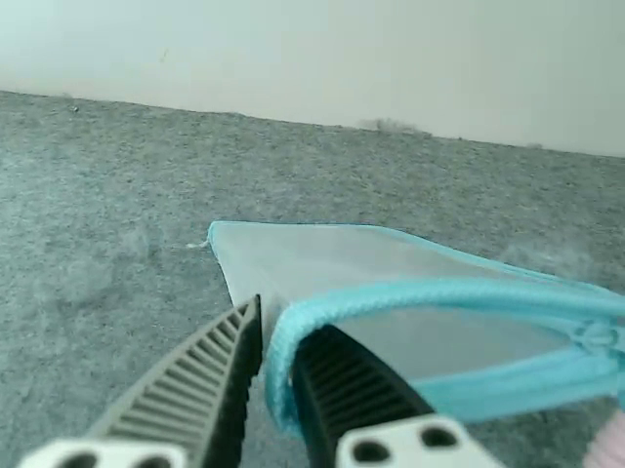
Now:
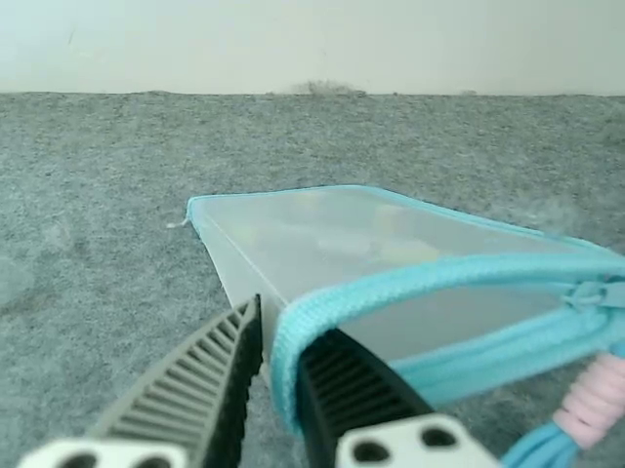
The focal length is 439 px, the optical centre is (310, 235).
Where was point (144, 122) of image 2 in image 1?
[219, 141]
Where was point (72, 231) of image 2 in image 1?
[147, 238]
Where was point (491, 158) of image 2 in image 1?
[554, 214]
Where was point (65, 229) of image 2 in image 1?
[143, 235]
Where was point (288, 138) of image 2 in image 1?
[353, 172]
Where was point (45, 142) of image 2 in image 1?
[128, 150]
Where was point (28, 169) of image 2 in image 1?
[111, 174]
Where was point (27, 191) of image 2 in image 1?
[109, 195]
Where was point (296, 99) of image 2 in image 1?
[363, 134]
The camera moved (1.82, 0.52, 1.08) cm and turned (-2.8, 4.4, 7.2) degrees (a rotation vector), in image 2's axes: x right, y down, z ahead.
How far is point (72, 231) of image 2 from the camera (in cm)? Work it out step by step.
Same point in image 1: (147, 238)
Lens distortion: small
Without the rotation = (147, 238) rotated by (2.8, -4.4, -7.2) degrees = (108, 240)
Parallax in x = 108 − 72 = 36 px
Pixels from centre = 108 − 310 = -202 px
Depth = (focal length × move right − pixels from centre × move ahead) / parallax = (439 × 1.82 − (-202) × 1.08) / 36 = (798.98 − (-218.16)) / 36 = 1017.14 / 36 = 28.3 cm
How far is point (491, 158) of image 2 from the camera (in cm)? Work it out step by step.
Same point in image 1: (554, 214)
Lens distortion: small
Without the rotation = (554, 214) rotated by (2.8, -4.4, -7.2) degrees = (507, 166)
Parallax in x = 507 − 491 = 16 px
Pixels from centre = 507 − 310 = 197 px
Depth = (focal length × move right − pixels from centre × move ahead) / parallax = (439 × 1.82 − 197 × 1.08) / 16 = (798.98 − 212.76) / 16 = 586.22 / 16 = 36.6 cm
